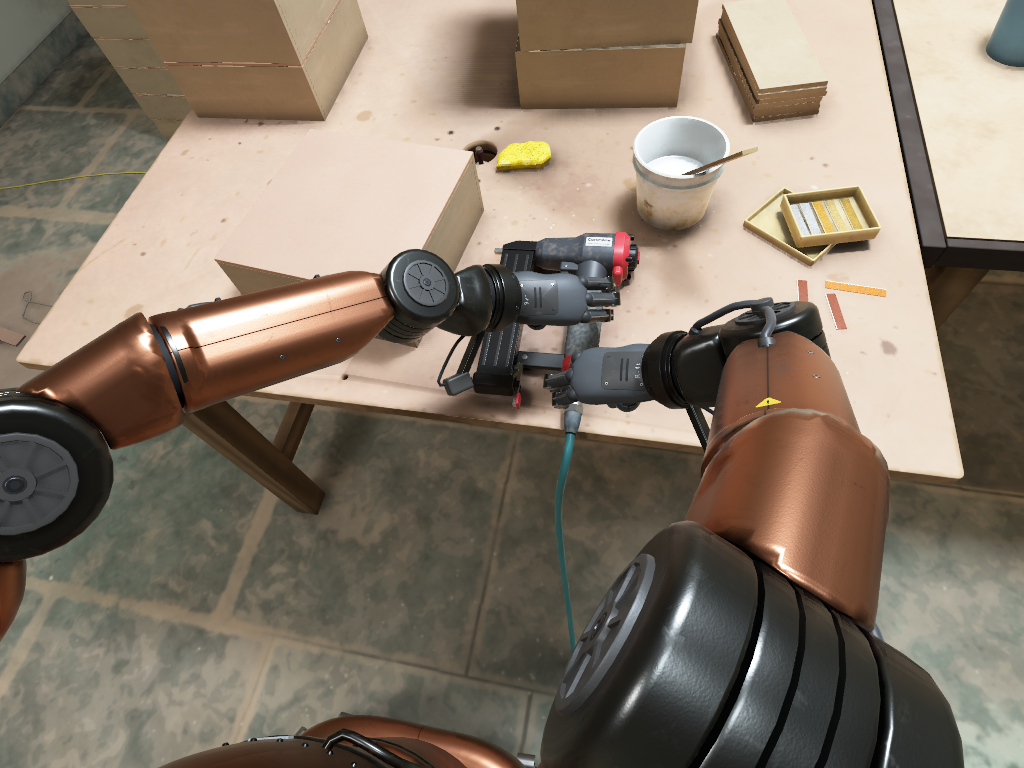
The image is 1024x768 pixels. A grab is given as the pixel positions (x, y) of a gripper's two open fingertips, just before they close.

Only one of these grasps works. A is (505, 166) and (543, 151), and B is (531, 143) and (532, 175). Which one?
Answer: B

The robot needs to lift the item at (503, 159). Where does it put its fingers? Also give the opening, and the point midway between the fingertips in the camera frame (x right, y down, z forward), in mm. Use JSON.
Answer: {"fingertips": [[495, 161], [554, 160]], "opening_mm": 90, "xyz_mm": [20, -340, 902]}

